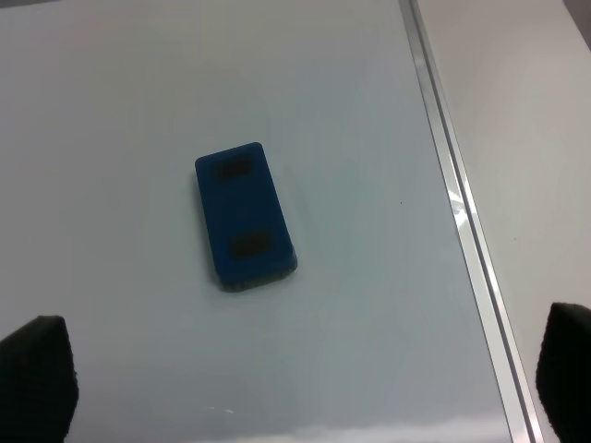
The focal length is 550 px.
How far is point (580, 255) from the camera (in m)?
0.376
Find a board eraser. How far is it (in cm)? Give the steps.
Pixel: (245, 215)
Edge pixels: (206, 227), (280, 206)
Size in pixels = sqrt((280 - 206)^2 + (227 - 206)^2) = 77 px
Physical size: about 5.5 cm
Distance from the camera = focal length * physical size / size in pixels = 550 * 5.5 / 77 = 39.3 cm
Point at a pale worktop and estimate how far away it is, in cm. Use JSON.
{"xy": [526, 139], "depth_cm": 44.2}
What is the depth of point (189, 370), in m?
0.356
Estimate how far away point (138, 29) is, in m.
0.574
